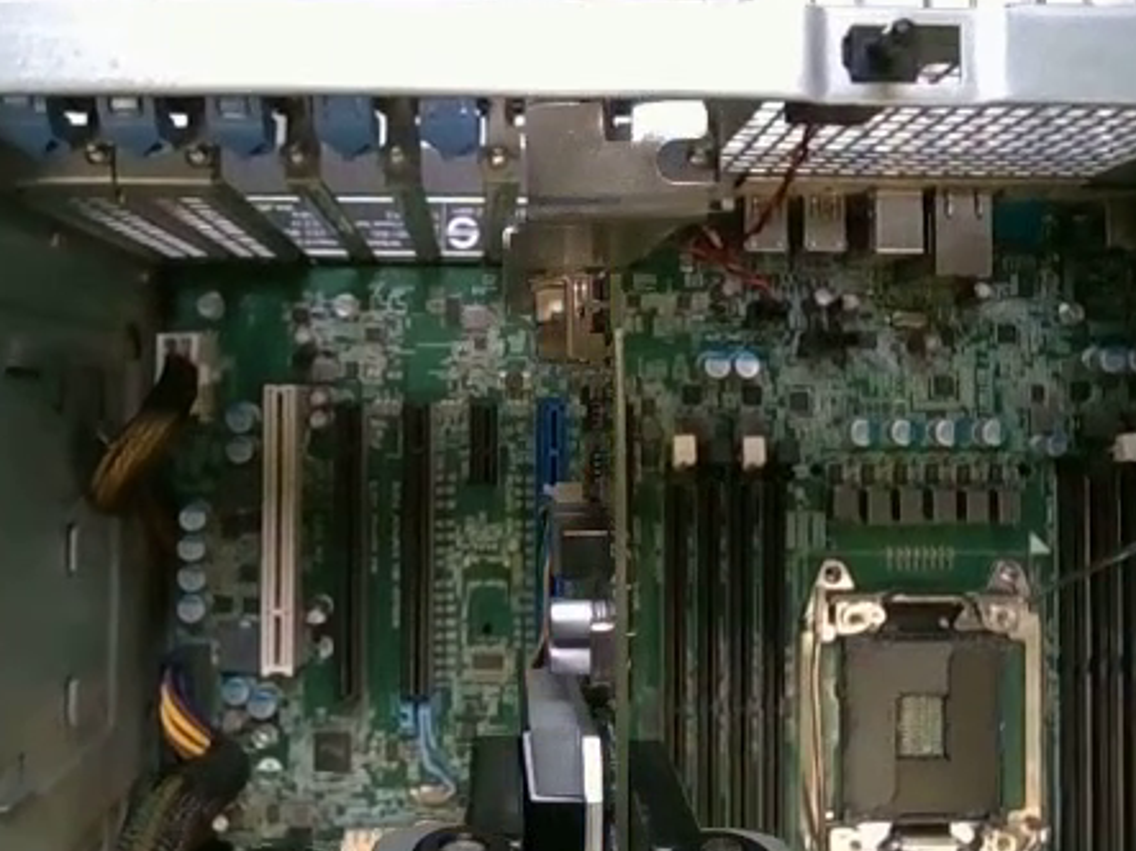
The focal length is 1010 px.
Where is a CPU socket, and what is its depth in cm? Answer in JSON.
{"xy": [921, 685], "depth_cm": 30.9}
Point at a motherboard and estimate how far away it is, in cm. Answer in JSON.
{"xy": [888, 452], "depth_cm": 31.3}
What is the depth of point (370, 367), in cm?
31.3
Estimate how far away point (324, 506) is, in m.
0.310
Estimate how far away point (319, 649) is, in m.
0.308
